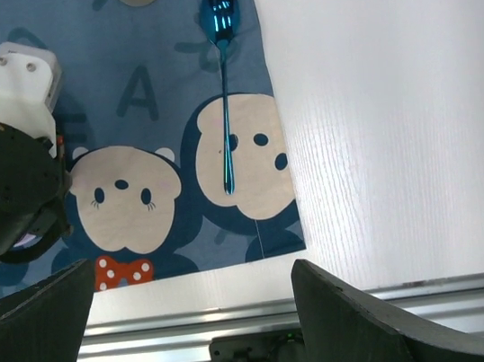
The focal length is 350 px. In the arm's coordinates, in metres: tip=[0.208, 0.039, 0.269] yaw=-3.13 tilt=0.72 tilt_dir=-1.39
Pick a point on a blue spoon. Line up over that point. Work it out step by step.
Blue spoon: pixel (219, 9)
Where the gripper would land: (227, 195)
Offset right in the image ~ -0.009 m
Offset up in the image ~ 0.185 m
Image right, in the arm's axes = (cos(yaw), sin(yaw)) = (cos(-3.13), sin(-3.13)) = (-1.000, -0.012)
Image up, in the arm's axes = (-sin(yaw), cos(yaw)) = (0.012, -1.000)
Move = offset right * image right + offset up * image up = -0.009 * (-1.000, -0.012) + 0.185 * (0.012, -1.000) = (0.011, -0.185) m
Goal = tip + move = (0.208, 0.039) + (0.011, -0.185) = (0.219, -0.146) m
Distance to move = sqrt(0.011**2 + (-0.185)**2) = 0.185 m
Lined up to begin with (within 0.02 m)? 0.185 >= 0.02, so no
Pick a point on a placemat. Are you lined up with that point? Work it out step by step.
Placemat: pixel (153, 216)
Where the gripper would land: (227, 195)
Offset right in the image ~ -0.087 m
Offset up in the image ~ -0.026 m
Image right, in the arm's axes = (cos(yaw), sin(yaw)) = (cos(-3.13), sin(-3.13)) = (-1.000, -0.012)
Image up, in the arm's axes = (-sin(yaw), cos(yaw)) = (0.012, -1.000)
Move = offset right * image right + offset up * image up = -0.087 * (-1.000, -0.012) + (-0.026) * (0.012, -1.000) = (0.087, 0.027) m
Goal = tip + move = (0.208, 0.039) + (0.087, 0.027) = (0.295, 0.066) m
Distance to move = sqrt(0.087**2 + 0.027**2) = 0.091 m
Lined up (within 0.02 m)? 0.091 >= 0.02, so no
